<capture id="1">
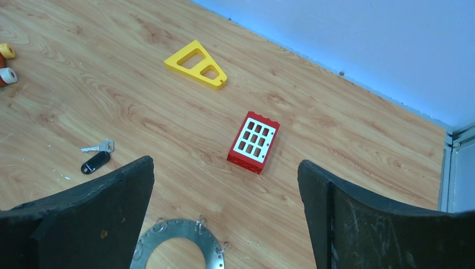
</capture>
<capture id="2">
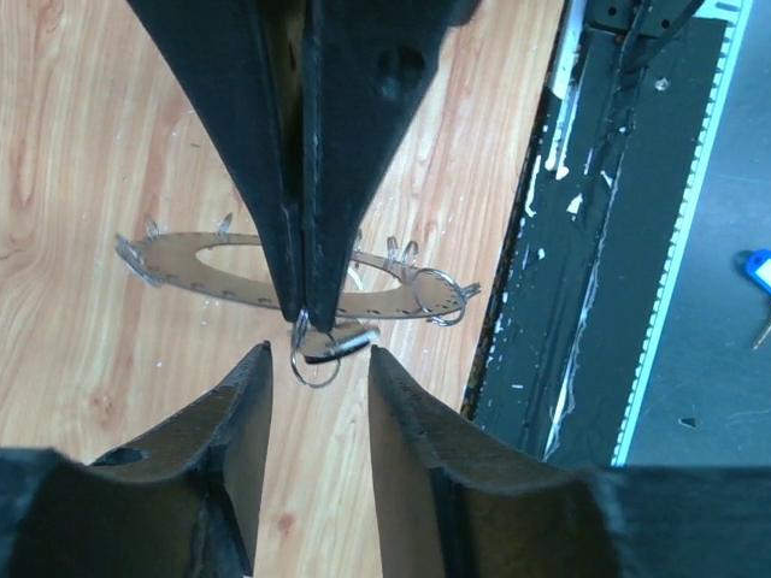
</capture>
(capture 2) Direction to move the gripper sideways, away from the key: left.
